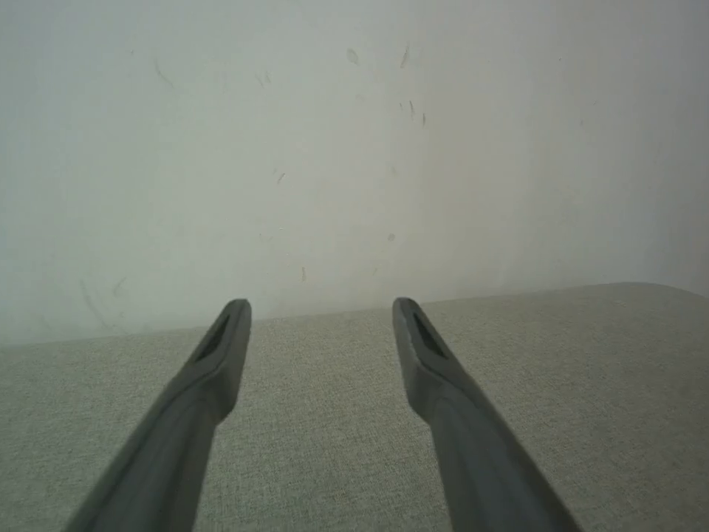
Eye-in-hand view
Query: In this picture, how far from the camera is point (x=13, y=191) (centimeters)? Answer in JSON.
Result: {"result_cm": 36.2}
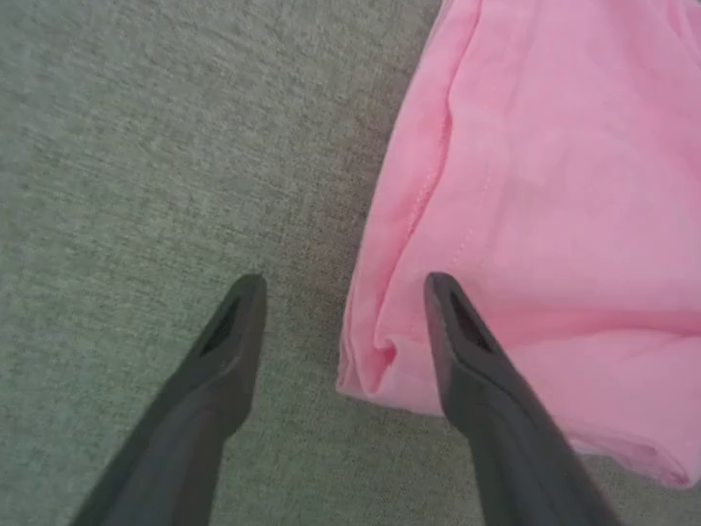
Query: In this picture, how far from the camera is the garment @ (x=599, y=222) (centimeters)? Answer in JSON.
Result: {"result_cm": 16.3}
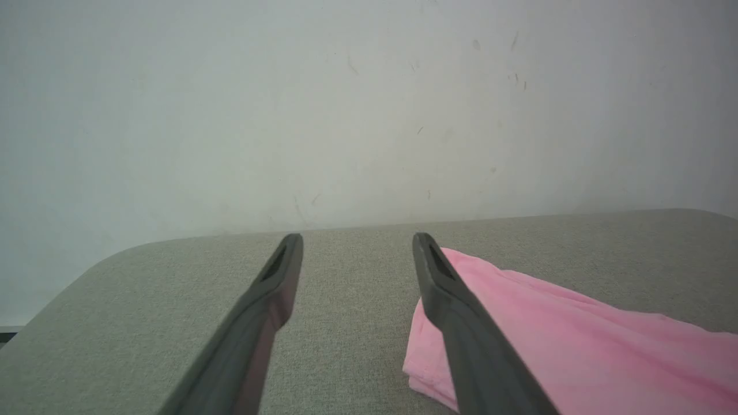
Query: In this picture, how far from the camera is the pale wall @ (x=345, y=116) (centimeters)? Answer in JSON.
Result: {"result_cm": 49.4}
